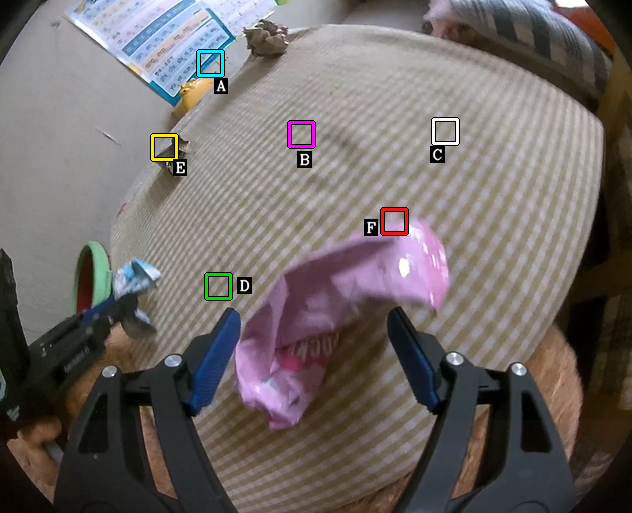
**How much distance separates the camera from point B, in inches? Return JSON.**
{"answer_in": 7.8}

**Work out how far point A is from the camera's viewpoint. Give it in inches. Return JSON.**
{"answer_in": 23.8}

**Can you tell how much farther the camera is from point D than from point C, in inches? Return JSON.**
{"answer_in": 1.4}

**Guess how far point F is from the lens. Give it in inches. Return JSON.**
{"answer_in": 5.5}

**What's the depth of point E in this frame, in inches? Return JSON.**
{"answer_in": 12.9}

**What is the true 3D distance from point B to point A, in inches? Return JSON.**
{"answer_in": 30.1}

